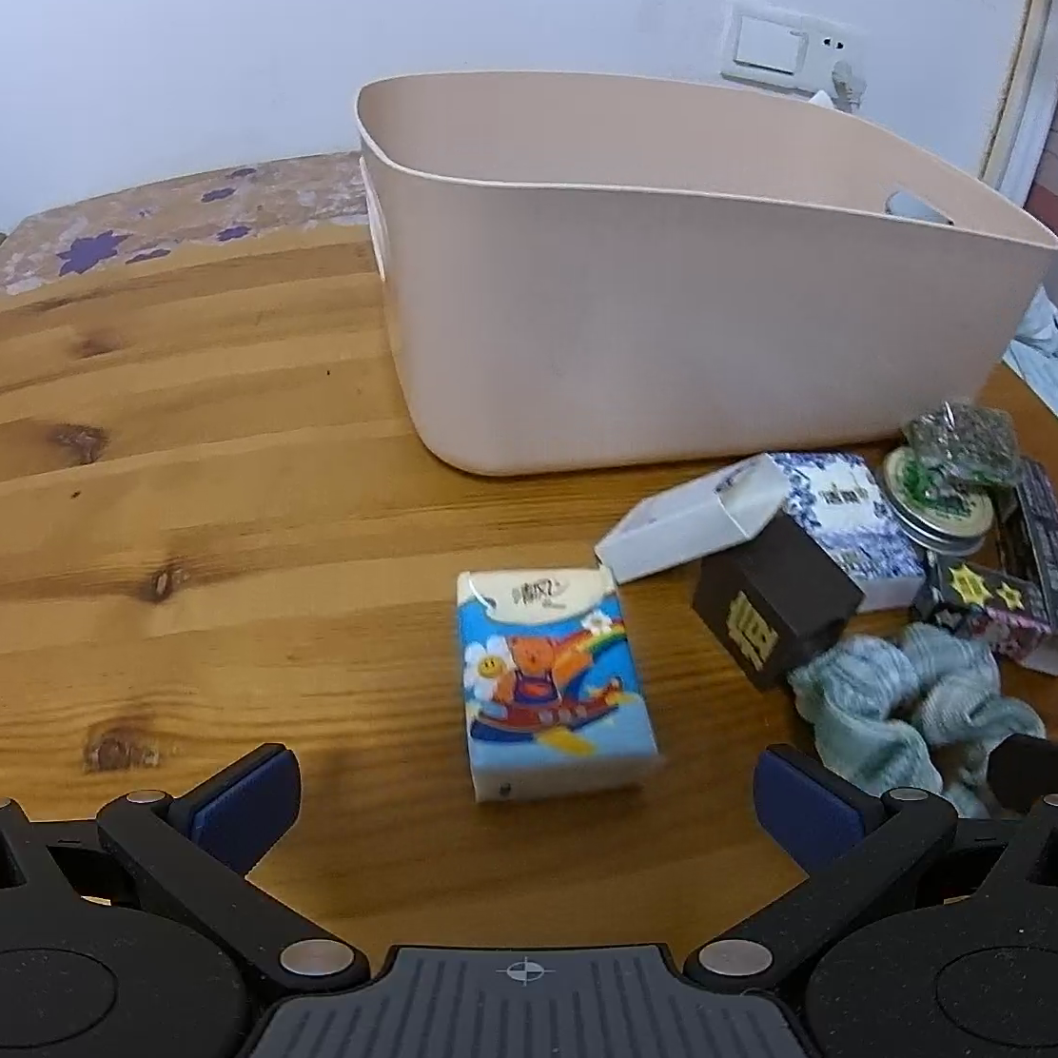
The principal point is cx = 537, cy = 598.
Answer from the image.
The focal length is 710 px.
Query: Find the cartoon tissue pack in the camera frame (x right, y down, z forward) and report its coordinates in mm.
Result: (6, 25, 183)
